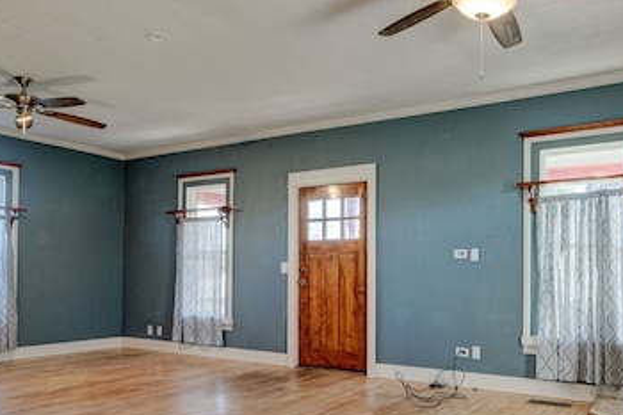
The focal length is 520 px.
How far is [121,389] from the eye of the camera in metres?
5.18

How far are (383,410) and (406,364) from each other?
127 centimetres

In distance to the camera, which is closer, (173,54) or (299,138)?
(173,54)

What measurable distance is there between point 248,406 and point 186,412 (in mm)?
493

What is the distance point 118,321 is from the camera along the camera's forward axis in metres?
8.10

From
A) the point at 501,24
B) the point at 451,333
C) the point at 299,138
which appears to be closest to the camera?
the point at 501,24

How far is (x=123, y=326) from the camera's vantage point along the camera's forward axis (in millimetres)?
8115

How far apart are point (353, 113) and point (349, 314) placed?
227 cm

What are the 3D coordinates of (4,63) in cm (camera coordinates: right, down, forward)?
(-250, -116, 489)

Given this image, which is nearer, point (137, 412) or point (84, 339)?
point (137, 412)

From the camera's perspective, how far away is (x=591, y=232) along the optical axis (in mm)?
4221

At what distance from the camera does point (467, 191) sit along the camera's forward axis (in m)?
5.11

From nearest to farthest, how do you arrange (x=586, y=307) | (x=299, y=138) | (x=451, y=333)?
(x=586, y=307)
(x=451, y=333)
(x=299, y=138)

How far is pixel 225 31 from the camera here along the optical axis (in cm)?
406

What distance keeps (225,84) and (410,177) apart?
2052 millimetres

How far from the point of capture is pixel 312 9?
3645mm

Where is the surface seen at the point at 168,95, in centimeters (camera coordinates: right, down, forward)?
(-138, -109, 558)

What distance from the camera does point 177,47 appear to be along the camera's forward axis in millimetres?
4402

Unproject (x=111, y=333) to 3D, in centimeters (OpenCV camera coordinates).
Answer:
(-290, 190, 799)

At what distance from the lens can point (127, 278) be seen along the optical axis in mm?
8179

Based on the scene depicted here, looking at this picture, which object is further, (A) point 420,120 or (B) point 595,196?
(A) point 420,120

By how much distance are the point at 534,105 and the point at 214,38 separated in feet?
9.60

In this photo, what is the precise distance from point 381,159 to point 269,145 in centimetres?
168
